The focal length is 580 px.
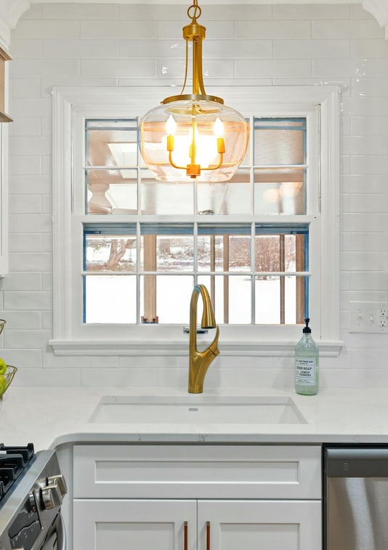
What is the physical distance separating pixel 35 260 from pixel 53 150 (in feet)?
1.57

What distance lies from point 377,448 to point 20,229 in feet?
5.43

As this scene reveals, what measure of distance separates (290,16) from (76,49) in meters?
0.93

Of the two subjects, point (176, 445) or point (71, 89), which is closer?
point (176, 445)

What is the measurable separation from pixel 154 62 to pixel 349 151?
92 centimetres

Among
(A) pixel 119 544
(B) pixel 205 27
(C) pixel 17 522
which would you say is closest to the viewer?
(C) pixel 17 522

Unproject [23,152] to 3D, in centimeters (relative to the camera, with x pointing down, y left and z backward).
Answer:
(-53, 74, -250)

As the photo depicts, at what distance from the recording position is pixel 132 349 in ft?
8.27

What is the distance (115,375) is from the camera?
2523 mm

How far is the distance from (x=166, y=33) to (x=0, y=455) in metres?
1.82

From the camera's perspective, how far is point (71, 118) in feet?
8.23

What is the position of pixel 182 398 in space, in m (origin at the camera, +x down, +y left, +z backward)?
(0.50, 0.05, -2.38)

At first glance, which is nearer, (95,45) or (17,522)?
(17,522)

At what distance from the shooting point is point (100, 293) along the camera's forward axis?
2573 millimetres

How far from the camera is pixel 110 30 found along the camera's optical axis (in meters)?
2.49

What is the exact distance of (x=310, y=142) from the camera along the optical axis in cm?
254

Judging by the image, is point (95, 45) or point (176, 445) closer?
point (176, 445)

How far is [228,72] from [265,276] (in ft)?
2.94

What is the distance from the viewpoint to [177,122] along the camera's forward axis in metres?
2.19

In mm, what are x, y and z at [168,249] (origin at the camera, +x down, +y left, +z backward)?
(-112, 111, -2575)

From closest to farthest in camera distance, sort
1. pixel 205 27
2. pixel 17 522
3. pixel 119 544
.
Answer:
pixel 17 522 < pixel 119 544 < pixel 205 27

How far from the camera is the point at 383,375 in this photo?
2538 millimetres

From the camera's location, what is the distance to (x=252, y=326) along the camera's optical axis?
8.37 feet
